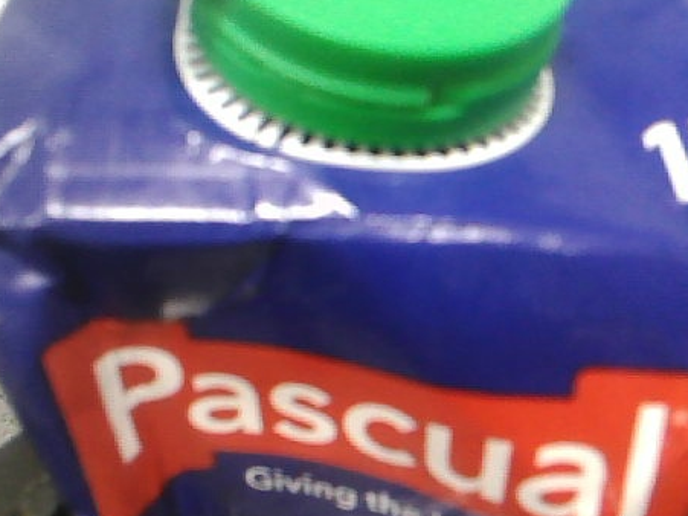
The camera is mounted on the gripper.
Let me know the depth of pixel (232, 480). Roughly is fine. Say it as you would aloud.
Sixty-six millimetres.
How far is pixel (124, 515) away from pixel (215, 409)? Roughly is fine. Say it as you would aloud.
Seventeen millimetres.
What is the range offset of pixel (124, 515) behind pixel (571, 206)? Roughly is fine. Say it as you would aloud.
Twenty-one millimetres.
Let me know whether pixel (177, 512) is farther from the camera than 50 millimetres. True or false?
True.
